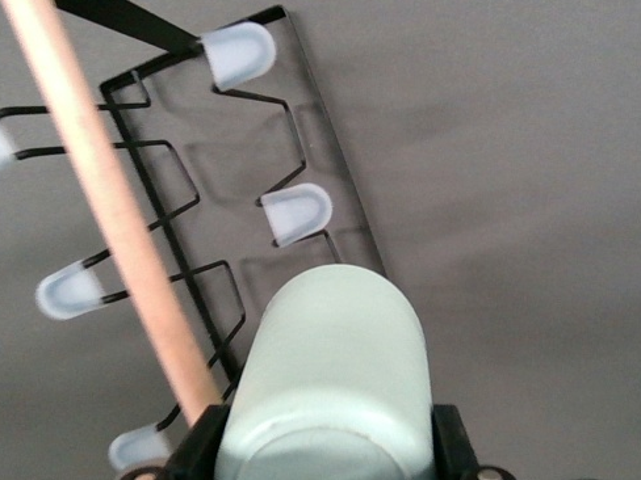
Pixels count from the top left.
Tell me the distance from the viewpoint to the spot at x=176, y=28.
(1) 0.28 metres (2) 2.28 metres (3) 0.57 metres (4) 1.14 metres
1
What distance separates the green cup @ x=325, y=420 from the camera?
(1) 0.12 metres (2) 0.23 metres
1
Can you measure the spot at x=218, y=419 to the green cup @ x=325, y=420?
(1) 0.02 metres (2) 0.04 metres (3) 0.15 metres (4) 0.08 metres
2
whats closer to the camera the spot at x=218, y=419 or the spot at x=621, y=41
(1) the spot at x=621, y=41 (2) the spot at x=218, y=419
2
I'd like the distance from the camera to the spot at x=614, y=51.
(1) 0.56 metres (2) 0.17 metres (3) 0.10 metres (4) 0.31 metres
4
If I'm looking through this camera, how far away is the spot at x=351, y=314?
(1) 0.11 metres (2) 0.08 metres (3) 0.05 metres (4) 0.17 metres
4
